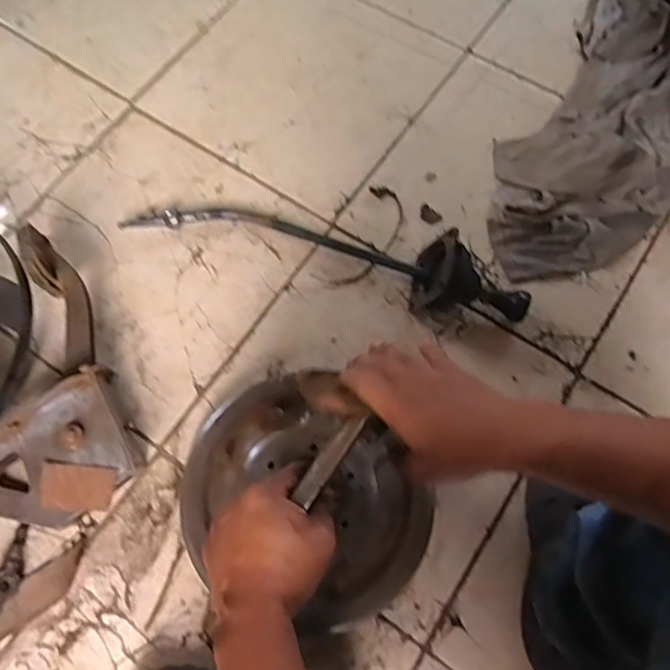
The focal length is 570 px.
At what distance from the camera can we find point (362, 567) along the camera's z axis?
672 millimetres

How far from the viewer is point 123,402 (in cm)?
75.5

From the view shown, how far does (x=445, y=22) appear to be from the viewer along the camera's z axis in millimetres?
939

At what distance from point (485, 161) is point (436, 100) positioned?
5.22 inches

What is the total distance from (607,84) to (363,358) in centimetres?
68.9

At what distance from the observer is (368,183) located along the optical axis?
865mm

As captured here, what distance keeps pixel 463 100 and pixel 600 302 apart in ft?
1.251

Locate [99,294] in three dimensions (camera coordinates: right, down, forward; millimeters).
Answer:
(-337, -58, 809)

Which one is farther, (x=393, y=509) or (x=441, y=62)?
(x=441, y=62)

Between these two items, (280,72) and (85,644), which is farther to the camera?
(280,72)

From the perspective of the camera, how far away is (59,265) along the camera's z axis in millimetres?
732

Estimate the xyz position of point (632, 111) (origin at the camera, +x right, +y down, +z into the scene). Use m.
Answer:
(0.437, -0.329, 0.853)

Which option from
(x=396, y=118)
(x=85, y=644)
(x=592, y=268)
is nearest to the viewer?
(x=85, y=644)

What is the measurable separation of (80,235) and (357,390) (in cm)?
58.1

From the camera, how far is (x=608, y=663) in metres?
0.544

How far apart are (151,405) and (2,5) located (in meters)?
0.739

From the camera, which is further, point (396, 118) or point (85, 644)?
point (396, 118)

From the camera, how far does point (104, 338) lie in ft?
2.581

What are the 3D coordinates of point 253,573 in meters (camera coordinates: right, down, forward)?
(-0.054, 0.157, 0.377)

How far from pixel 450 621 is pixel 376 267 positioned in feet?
1.516

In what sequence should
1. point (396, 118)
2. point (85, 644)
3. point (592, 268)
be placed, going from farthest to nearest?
point (396, 118) → point (592, 268) → point (85, 644)

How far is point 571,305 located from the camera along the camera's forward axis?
2.638 ft

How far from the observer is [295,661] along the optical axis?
338 mm
